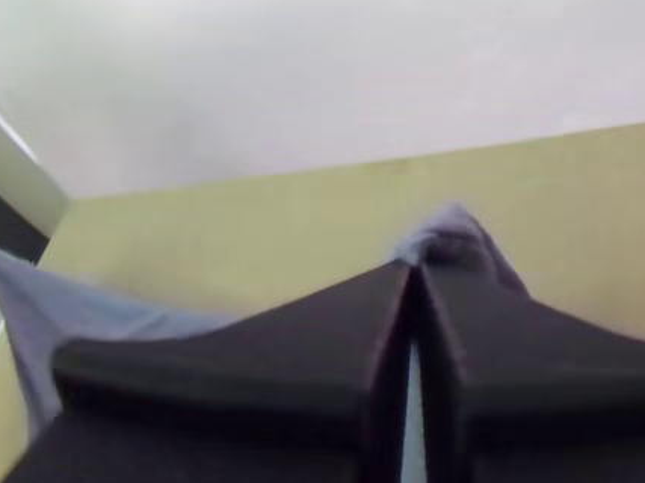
Operator: At what distance from the camera does pixel (629,199) appear?
Robot: 30.0 cm
Operator: Quick one: depth of pixel (301,248)?
Robot: 44.6 cm
Operator: Calculate the distance from pixel (237,311) to pixel (497,225).
Robot: 22.9 cm
Operator: Which one is more in the foreground, pixel (497,225) or pixel (237,311)?
Robot: pixel (497,225)
Operator: Depth-wise, how much farther is pixel (33,20) than pixel (592,49)?
Robot: 23.1 cm
Operator: Please compute the straight-line distance between pixel (592,49) and pixel (423,53).
Robot: 16.9 cm
